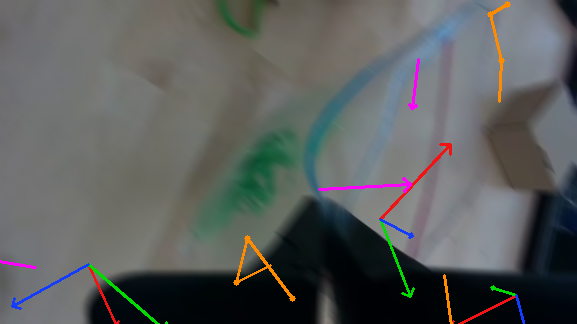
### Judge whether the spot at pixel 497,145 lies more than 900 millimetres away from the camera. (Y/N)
N

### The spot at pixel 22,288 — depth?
Somewhere near 178 millimetres.

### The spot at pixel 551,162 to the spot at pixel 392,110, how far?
Straight line: 221 millimetres.

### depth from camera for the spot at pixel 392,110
The depth is 315 millimetres.

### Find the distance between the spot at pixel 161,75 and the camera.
It's 214 millimetres away.

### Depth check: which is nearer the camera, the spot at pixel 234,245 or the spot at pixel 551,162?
The closer one is the spot at pixel 234,245.

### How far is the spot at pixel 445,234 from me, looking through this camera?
Looks like 349 millimetres.

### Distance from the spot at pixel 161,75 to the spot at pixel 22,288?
Close to 161 millimetres.

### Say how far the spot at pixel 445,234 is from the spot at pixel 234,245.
My estimate is 256 millimetres.

